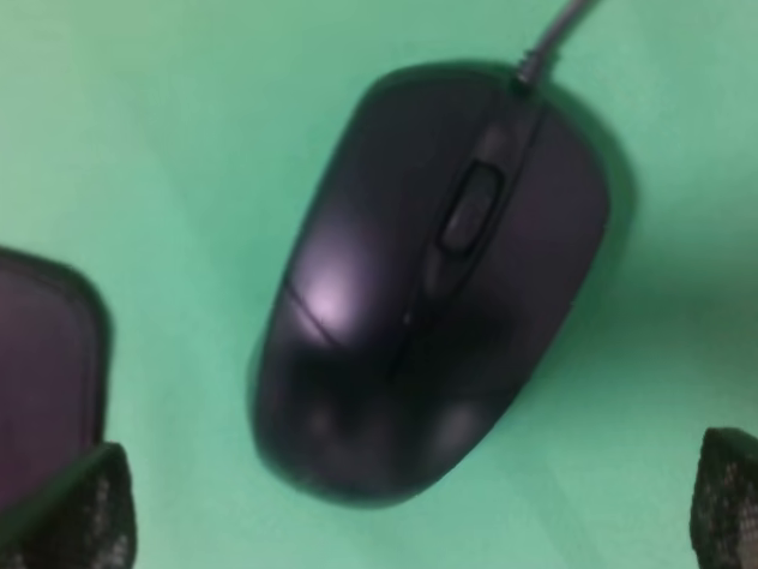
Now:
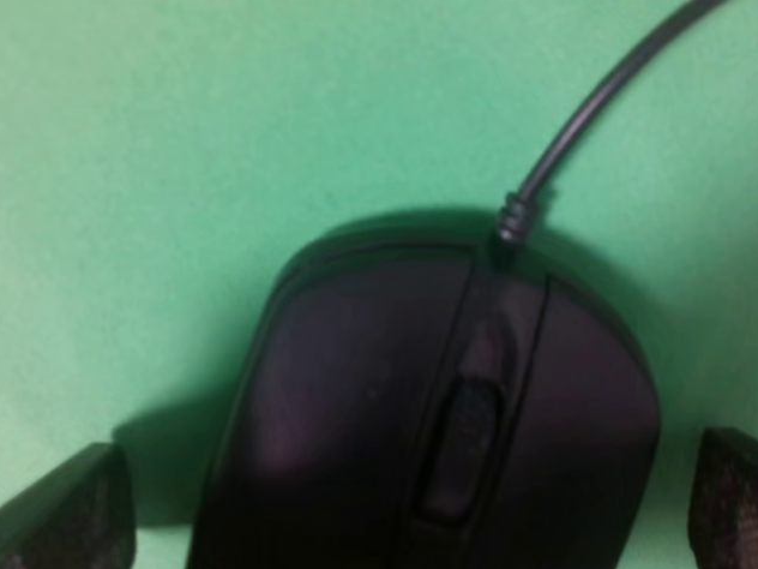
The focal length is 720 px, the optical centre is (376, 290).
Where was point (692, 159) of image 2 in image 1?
[656, 41]
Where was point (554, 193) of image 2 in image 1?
[559, 57]
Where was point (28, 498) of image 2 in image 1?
on the gripper
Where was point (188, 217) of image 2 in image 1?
[308, 50]
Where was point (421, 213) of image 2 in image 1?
[466, 62]
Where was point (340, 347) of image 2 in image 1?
[402, 132]
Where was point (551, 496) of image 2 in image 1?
[527, 248]
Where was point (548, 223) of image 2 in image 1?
[553, 79]
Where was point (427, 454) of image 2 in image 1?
[450, 206]
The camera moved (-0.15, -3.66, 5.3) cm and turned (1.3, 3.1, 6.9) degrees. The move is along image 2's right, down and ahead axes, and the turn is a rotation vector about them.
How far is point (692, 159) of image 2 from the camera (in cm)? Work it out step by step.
In image 1: (656, 41)
Lens distortion: small
With the camera's turn undone = (656, 41) rotated by (-1.3, -3.1, -6.9) degrees = (580, 35)
Shift in y = 35 − 159 = -124 px
Pixels from centre = 35 − 290 = -255 px
Depth = (focal length × move down − pixels from centre × move ahead) / shift = (720 × (-3.66) − (-255) × 5.3) / (-124) = (-2635.2 − (-1351.5)) / (-124) = -1283.7 / (-124) = 10.4 cm
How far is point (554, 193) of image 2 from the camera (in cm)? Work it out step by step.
In image 1: (559, 57)
Lens distortion: small
With the camera's turn undone = (559, 57) rotated by (-1.3, -3.1, -6.9) degrees = (489, 60)
Shift in y = 60 − 193 = -133 px
Pixels from centre = 60 − 290 = -230 px
Depth = (focal length × move down − pixels from centre × move ahead) / shift = (720 × (-3.66) − (-230) × 5.3) / (-133) = (-2635.2 − (-1219)) / (-133) = -1416.2 / (-133) = 10.6 cm
